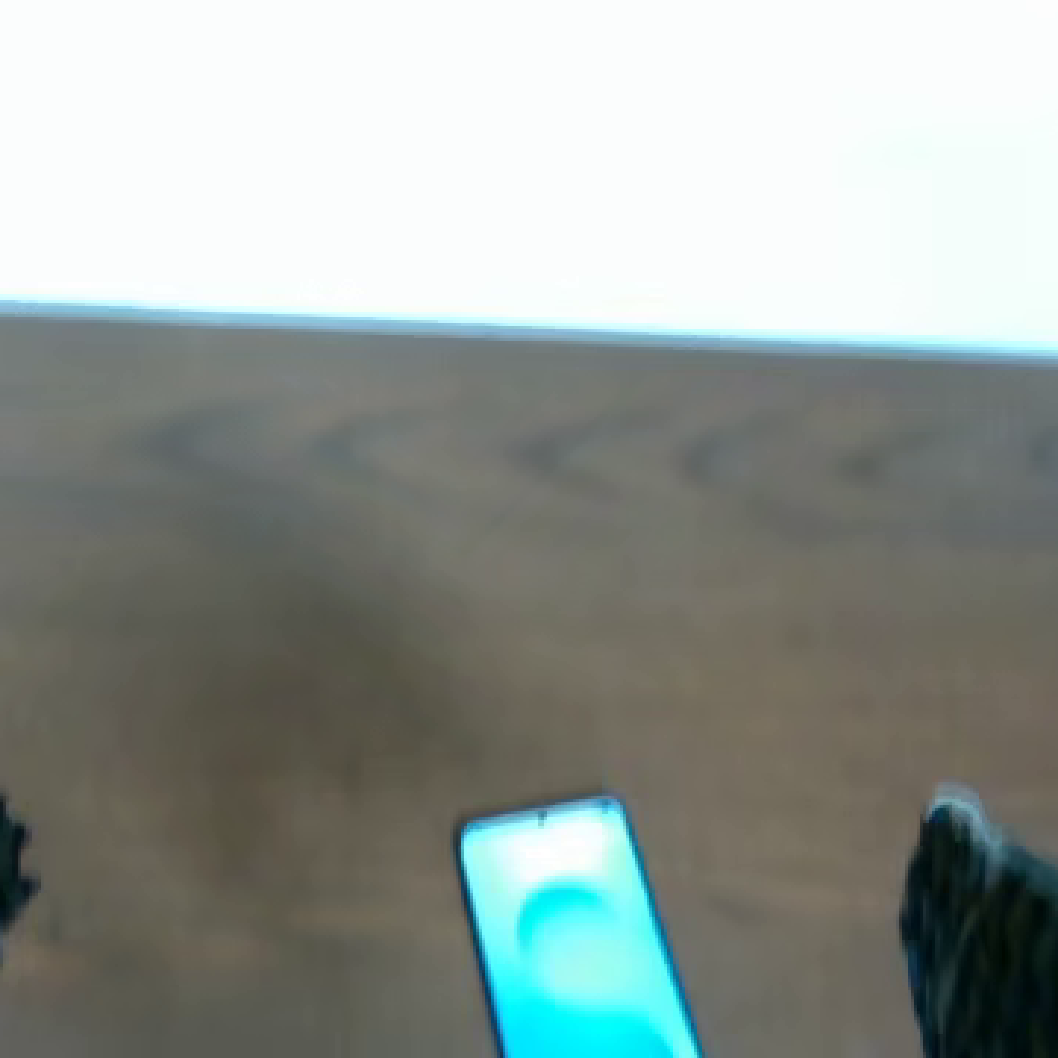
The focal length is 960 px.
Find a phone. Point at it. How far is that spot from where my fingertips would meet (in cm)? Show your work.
Where the fingertips would meet: at (459, 867), depth: about 9.5 cm
Phone: at (568, 936), depth: about 36.9 cm
Forward = object depth - fingertip depth = 36.9 - 9.5 = 27.4 cm
Right of the fingertips: about 3.9 cm
Down from the fingertips: about 12.4 cm
Distance = sqrt(forward^2 + right^2 + down^2) = sqrt(27.4^2 + 3.9^2 + 12.4^2) = 30.3 cm
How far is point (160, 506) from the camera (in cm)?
46.4
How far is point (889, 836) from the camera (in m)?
0.42
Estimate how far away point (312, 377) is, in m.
0.53
